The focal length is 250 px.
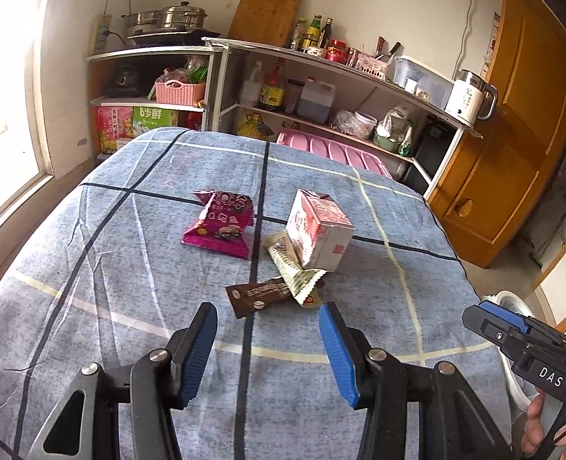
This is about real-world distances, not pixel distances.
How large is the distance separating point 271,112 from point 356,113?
0.435 m

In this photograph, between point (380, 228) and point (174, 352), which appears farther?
point (380, 228)

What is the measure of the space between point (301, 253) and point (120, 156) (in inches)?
12.79

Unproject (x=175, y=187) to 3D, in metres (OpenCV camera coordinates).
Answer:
(-0.133, -0.055, 0.283)

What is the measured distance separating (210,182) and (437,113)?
39.40 inches

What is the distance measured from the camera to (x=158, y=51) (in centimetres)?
68.9

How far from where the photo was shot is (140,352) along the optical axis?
5.32 inches

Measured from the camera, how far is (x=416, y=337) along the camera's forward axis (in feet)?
0.662

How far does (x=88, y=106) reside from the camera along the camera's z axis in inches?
32.95

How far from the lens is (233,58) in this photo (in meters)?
0.854

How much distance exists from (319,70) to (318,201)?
1.153 metres

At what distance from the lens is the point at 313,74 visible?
1.069 metres

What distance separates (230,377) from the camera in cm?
14.3

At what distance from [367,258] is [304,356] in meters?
0.145

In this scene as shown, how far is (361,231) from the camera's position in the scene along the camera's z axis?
1.017 ft

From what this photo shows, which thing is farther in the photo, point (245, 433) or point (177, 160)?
point (177, 160)

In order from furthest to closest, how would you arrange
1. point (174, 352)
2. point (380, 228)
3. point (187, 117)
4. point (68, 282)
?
point (187, 117)
point (380, 228)
point (68, 282)
point (174, 352)

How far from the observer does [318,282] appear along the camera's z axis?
9.03 inches

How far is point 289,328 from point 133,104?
1.179 meters

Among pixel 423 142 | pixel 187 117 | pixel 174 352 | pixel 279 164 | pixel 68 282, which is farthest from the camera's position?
pixel 423 142

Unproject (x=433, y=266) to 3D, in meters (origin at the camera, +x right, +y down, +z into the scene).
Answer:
(0.212, 0.048, 0.294)

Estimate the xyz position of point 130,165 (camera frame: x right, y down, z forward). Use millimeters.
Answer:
(-221, -97, 299)

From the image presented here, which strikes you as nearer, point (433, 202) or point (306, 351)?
point (306, 351)
